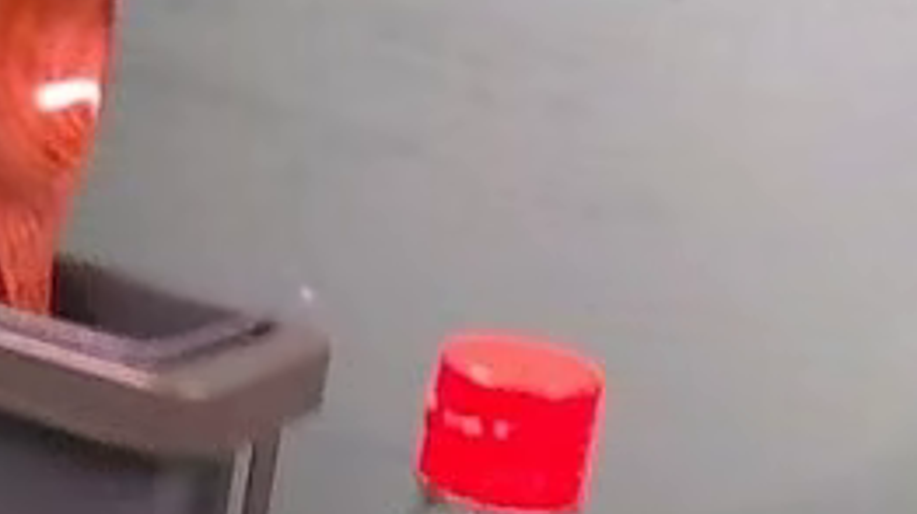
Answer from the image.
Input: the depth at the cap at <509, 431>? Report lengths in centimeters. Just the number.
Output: 22.2
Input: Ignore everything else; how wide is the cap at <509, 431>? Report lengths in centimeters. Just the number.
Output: 2.8
